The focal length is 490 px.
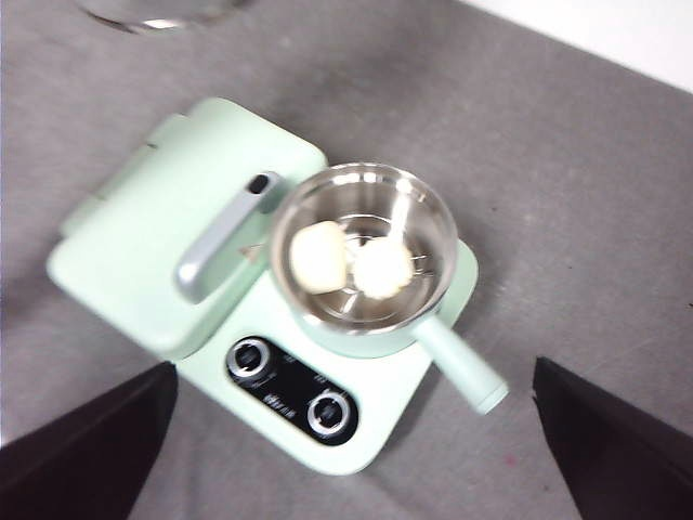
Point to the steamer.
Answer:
(325,176)

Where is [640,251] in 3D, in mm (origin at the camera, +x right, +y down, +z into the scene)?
(314, -7, 540)

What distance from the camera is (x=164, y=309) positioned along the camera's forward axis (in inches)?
16.95

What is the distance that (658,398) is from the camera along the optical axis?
0.474 m

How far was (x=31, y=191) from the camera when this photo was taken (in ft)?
1.942

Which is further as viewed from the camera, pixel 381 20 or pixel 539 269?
pixel 381 20

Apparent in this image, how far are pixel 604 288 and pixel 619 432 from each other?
1.600 feet

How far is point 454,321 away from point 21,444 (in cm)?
40.9

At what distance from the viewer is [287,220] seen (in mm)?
401

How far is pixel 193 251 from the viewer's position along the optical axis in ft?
1.355

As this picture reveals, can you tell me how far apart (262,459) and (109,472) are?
15.53 inches

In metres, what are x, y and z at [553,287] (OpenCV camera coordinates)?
(0.213, 0.031, 0.525)

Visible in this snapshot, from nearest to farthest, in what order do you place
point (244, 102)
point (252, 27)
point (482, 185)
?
point (482, 185) → point (244, 102) → point (252, 27)

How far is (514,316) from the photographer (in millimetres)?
512

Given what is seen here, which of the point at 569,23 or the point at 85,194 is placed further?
the point at 569,23

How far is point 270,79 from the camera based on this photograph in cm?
66.0

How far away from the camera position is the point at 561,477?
447mm

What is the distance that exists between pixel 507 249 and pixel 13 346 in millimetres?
537
